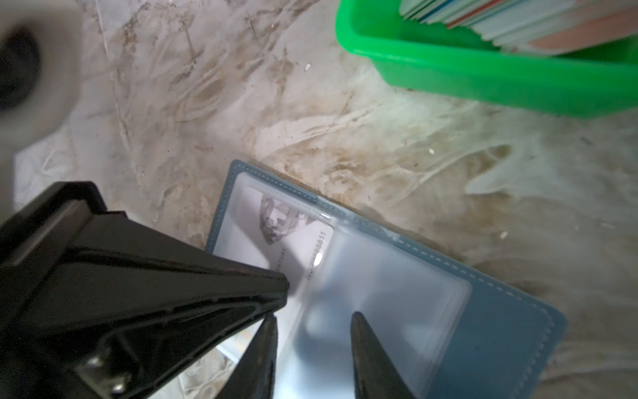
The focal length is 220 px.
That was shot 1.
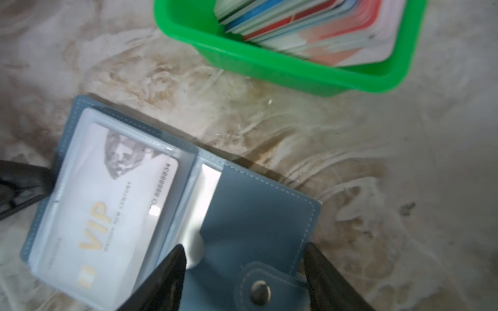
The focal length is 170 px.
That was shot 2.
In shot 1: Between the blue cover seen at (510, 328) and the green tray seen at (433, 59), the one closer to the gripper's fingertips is the blue cover.
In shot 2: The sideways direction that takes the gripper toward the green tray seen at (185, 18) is left.
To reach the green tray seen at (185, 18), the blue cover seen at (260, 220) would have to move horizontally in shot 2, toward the left.
